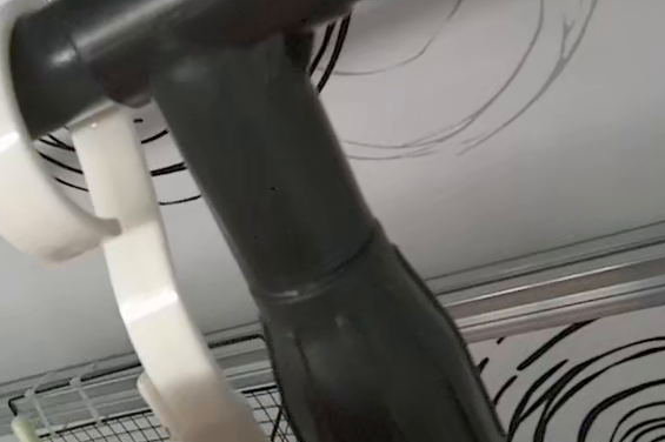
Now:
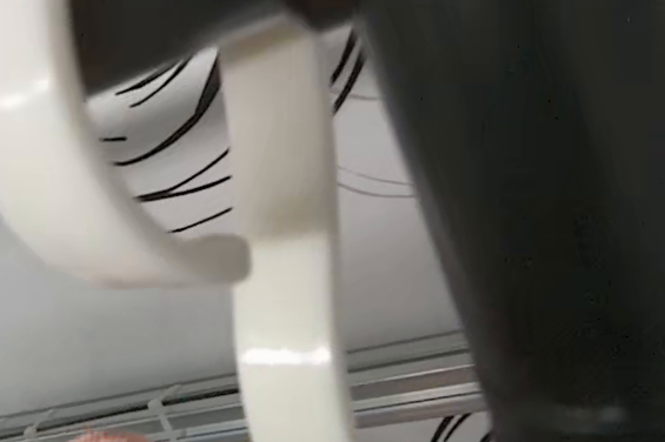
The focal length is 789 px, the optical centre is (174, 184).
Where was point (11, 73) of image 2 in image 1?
out of view
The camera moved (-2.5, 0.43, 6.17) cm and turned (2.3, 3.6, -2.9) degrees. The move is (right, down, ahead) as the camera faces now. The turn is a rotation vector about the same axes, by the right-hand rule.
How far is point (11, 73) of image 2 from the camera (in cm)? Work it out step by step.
Same point in image 1: out of view, so can't triangulate
Depth: about 6.2 cm
